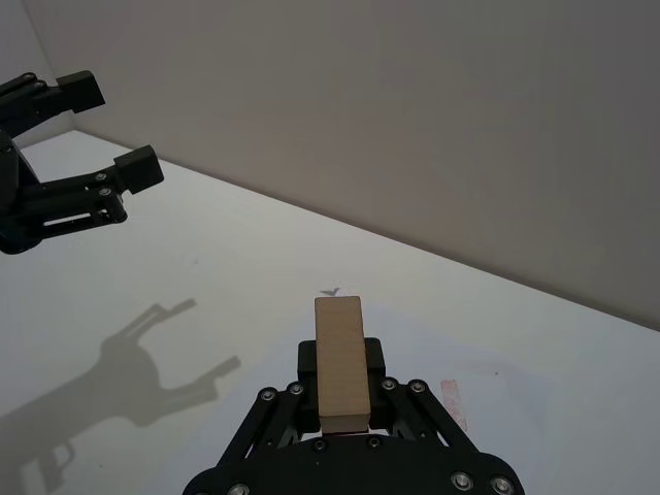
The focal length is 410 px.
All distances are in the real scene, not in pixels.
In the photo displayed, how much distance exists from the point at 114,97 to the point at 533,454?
25.66 inches

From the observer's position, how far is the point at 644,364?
31.7cm

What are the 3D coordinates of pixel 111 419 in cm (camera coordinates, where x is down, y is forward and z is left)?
(12.6, 29.6, 16.0)

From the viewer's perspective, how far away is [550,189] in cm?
33.1

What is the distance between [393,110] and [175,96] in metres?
0.300

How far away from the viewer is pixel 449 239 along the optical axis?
0.413 meters

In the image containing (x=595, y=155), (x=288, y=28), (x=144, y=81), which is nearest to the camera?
(x=595, y=155)

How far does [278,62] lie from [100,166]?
0.346 m

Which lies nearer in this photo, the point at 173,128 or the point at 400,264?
the point at 400,264

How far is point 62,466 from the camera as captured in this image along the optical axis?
27.2 cm

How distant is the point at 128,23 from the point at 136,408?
0.442 metres

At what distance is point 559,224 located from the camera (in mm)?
343

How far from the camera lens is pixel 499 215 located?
368mm

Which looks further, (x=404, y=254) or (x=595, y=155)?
(x=404, y=254)

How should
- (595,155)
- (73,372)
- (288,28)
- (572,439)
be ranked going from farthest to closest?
(288,28) > (73,372) > (595,155) > (572,439)

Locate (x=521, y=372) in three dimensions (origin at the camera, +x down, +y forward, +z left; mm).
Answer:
(98, 316, -151)

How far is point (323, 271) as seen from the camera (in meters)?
0.409

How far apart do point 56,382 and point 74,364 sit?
0.018 metres

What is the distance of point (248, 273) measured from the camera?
409 mm

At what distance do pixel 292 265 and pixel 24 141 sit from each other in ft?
1.751

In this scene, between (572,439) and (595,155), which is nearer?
(572,439)

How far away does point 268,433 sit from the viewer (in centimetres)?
12.2

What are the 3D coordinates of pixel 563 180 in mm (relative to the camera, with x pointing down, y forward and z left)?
(-53, 322, -187)
